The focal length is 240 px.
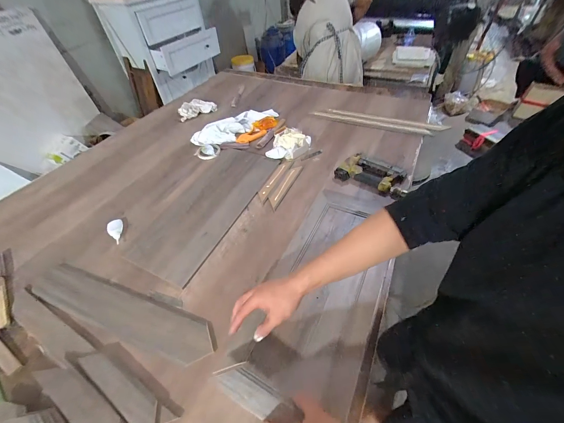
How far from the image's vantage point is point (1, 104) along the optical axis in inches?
53.54

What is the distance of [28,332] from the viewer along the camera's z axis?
1.711ft

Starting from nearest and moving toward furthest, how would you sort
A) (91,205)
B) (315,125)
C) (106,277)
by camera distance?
(106,277) < (91,205) < (315,125)

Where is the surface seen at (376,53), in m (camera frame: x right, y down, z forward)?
(0.760, -1.266, 1.934)

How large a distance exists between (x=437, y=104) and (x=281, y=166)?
227.7cm

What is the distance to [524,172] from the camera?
0.28 metres

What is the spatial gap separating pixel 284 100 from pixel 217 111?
13.59 inches

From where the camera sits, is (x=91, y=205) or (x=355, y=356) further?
(x=91, y=205)

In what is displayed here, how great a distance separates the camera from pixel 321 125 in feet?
3.57

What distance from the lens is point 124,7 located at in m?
1.37

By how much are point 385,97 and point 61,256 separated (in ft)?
4.29

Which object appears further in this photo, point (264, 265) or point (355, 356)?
point (264, 265)

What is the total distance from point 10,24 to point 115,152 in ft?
3.65

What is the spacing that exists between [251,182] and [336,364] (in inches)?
22.60

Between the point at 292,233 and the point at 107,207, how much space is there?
0.60 metres

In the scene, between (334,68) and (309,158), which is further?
(334,68)

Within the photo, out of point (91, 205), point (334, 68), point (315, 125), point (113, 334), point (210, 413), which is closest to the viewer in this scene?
point (210, 413)

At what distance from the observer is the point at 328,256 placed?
1.426 feet

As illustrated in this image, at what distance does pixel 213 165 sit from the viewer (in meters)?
0.91

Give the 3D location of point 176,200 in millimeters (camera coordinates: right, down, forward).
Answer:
(-330, -36, 757)

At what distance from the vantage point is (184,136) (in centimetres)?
107.2

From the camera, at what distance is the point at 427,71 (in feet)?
5.53

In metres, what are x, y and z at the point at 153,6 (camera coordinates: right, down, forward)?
(-0.723, -1.149, 1.356)
